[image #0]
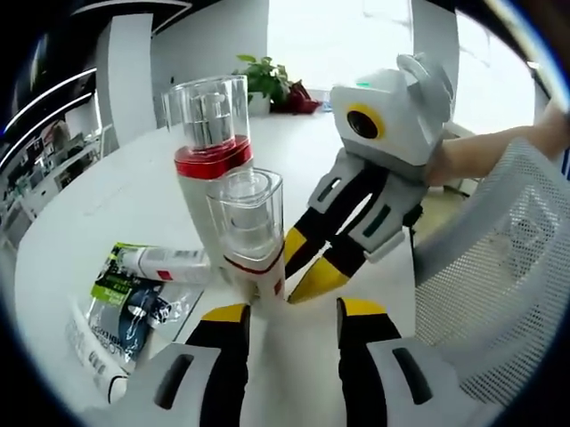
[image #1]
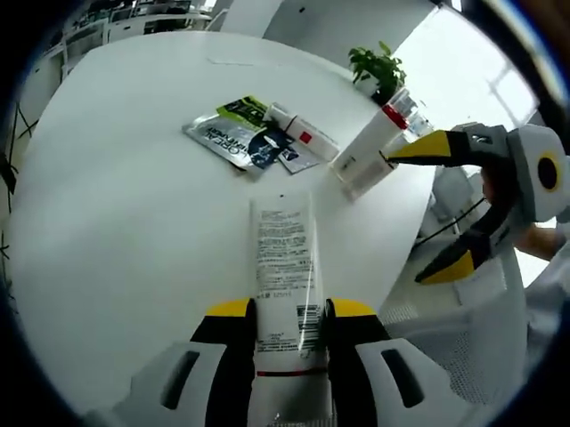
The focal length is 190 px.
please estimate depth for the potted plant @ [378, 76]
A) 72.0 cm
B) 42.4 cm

A

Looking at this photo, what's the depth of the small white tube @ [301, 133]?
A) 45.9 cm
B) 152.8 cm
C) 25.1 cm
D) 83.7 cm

C

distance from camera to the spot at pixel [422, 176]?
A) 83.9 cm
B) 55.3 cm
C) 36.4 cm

B

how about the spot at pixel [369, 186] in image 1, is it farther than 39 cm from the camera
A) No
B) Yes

A

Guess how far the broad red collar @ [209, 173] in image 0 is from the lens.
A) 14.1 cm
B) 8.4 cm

B

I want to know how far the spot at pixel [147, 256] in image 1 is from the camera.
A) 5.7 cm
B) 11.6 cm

B

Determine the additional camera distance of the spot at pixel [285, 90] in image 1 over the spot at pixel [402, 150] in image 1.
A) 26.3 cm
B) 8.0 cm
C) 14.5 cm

A

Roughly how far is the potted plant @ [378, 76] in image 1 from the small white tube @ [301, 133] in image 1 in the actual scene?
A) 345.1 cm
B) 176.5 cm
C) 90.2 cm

C

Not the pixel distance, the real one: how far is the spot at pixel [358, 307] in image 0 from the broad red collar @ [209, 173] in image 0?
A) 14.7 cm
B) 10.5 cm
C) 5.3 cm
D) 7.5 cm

B

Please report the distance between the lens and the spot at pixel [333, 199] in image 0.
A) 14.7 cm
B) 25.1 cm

A

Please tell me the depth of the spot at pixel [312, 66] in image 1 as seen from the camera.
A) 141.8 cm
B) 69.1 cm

B

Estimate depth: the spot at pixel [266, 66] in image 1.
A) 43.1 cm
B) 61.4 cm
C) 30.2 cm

A

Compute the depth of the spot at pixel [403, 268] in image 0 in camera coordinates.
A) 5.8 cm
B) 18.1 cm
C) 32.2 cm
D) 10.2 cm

B

